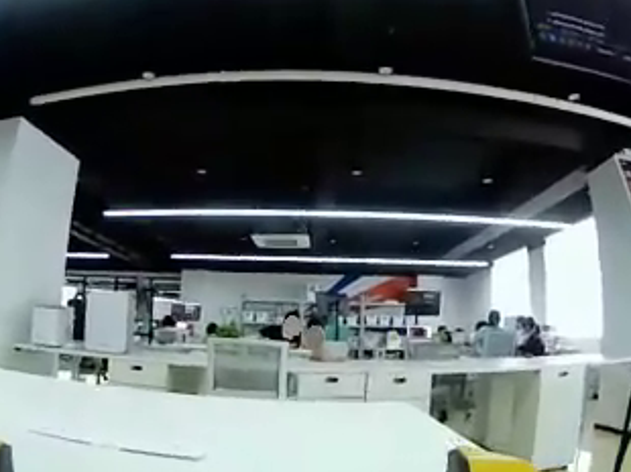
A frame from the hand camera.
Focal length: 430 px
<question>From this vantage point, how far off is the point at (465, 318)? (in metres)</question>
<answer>About 5.43 meters from the camera.</answer>
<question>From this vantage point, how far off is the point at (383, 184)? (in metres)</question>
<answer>About 4.72 meters from the camera.</answer>
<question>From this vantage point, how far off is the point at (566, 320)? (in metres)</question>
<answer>About 4.91 meters from the camera.</answer>
